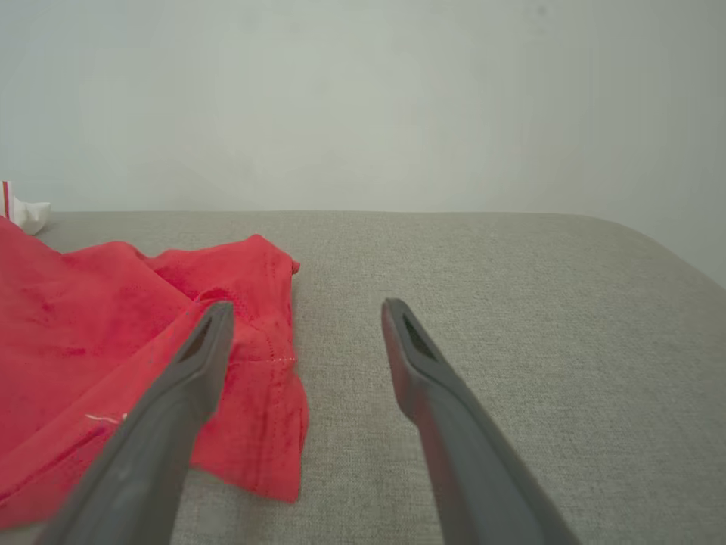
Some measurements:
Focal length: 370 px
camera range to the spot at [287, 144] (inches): 21.5
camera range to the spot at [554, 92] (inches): 20.8
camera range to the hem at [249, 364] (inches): 6.3
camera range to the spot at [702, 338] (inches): 10.1
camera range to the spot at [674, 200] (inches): 23.5
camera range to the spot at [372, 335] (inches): 9.1
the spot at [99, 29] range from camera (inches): 18.3
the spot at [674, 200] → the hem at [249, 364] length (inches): 27.3
